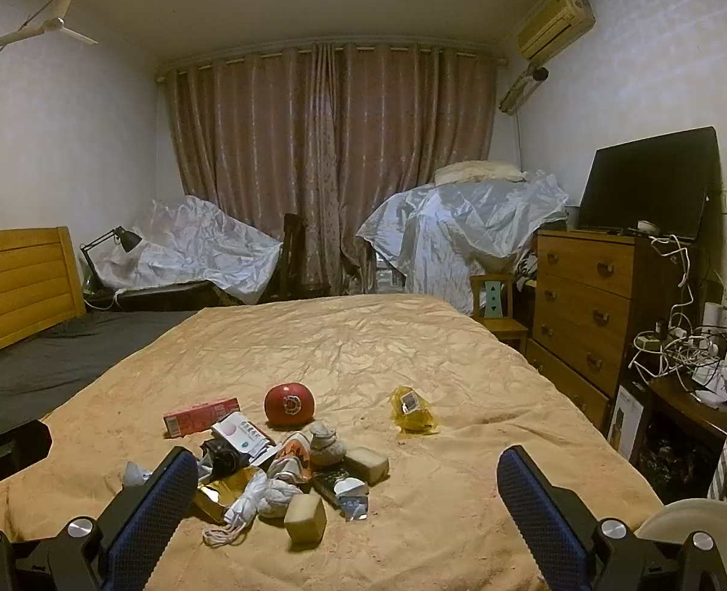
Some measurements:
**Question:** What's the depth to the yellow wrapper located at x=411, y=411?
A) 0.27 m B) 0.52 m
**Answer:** B

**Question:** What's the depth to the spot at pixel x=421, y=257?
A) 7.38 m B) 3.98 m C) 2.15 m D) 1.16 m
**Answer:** C

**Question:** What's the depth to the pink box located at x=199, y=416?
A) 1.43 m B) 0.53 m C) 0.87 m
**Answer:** B

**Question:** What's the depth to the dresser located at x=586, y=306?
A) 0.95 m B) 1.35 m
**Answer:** B

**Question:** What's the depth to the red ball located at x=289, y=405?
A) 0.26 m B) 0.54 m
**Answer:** B

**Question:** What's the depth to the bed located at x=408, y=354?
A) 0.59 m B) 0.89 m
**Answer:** B

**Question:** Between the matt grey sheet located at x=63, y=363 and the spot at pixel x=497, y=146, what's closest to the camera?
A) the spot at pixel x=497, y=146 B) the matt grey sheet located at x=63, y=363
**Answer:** B

